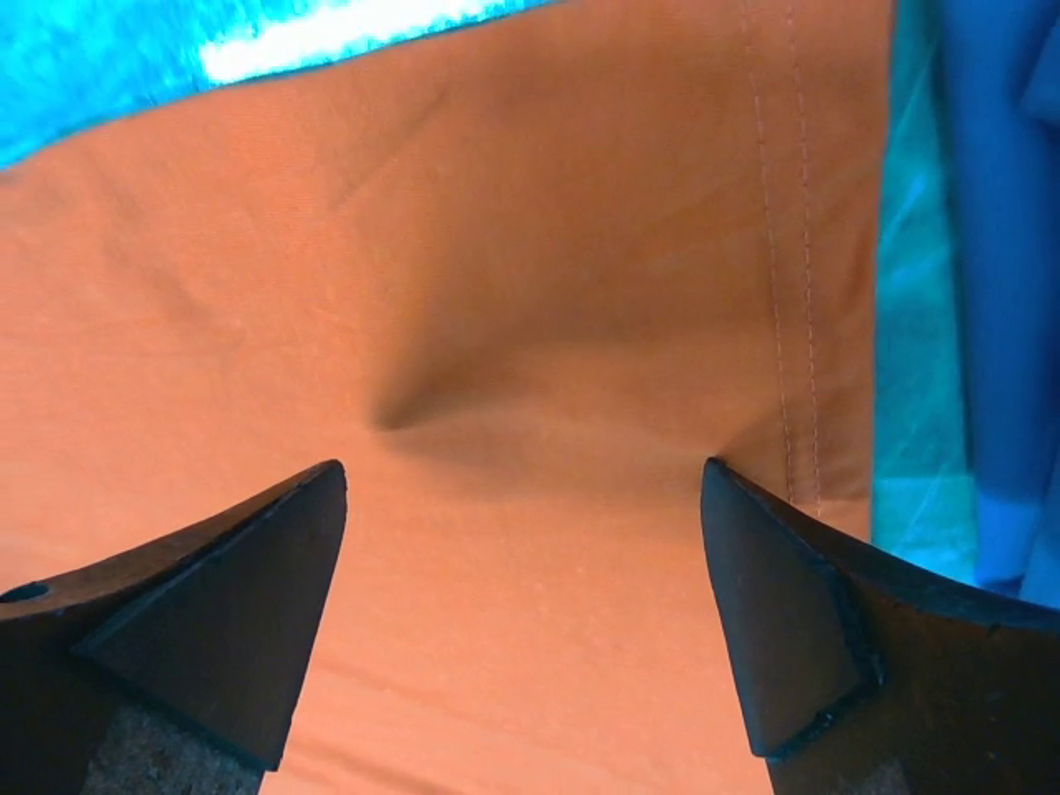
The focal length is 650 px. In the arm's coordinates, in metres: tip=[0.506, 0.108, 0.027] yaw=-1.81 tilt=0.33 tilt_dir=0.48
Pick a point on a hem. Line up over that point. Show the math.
Hem: at (795, 332)
Spot straight below the gripper: (529, 450)
Error right in the picture ≈ 0.053 m
Error up in the picture ≈ 0.040 m
Picture right, in the arm's axes = (cos(yaw), sin(yaw)) = (cos(-1.81), sin(-1.81)) = (-0.237, -0.972)
Picture up, in the arm's axes = (-sin(yaw), cos(yaw)) = (0.972, -0.237)
Move = error right · picture right + error up · picture up = 0.053 · (-0.237, -0.972) + 0.040 · (0.972, -0.237) = (0.026, -0.061) m
New position = tip + move = (0.506, 0.108) + (0.026, -0.061) = (0.532, 0.047) m
Distance to move = √(0.026² + (-0.061)²) = 0.066 m
Lined up already (within 0.02 m)? 0.066 ≥ 0.02, so no
